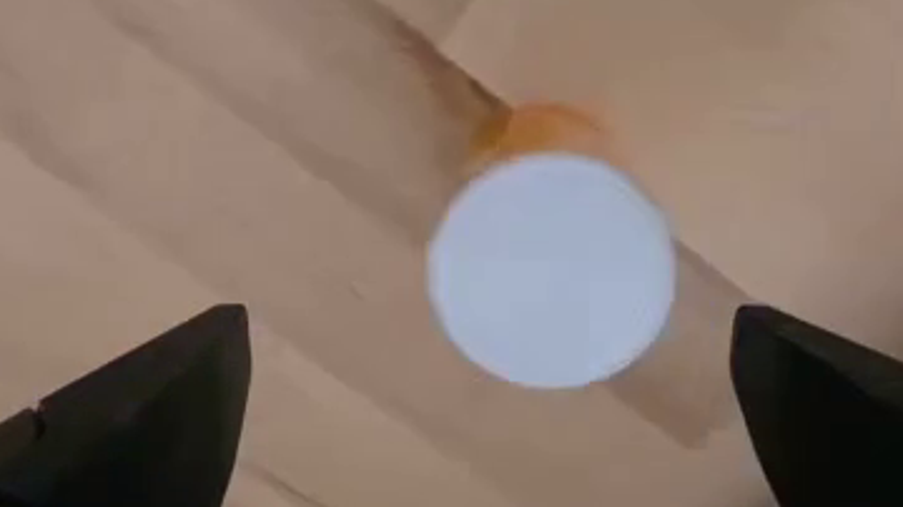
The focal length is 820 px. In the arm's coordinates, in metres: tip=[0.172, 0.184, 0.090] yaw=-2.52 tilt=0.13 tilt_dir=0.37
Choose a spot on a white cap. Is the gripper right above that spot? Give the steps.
White cap: at (555, 244)
Going straight down, the gripper lands at: (509, 228)
Error right in the picture ≈ 0.008 m
Error up in the picture ≈ -0.002 m
Picture right, in the arm's axes = (cos(yaw), sin(yaw)) = (cos(-2.52), sin(-2.52)) = (-0.813, -0.582)
Picture up, in the arm's axes = (-sin(yaw), cos(yaw)) = (0.582, -0.813)
Move = error right * picture right + error up * picture up = 0.008 * (-0.813, -0.582) + (-0.002) * (0.582, -0.813) = (-0.008, -0.003) m
Goal = tip + move = (0.172, 0.184) + (-0.008, -0.003) = (0.164, 0.181) m
Length of the move = sqrt((-0.008)^2 + (-0.003)^2) = 0.009 m
Lined up (within 0.02 m)? 0.009 < 0.02, so yes
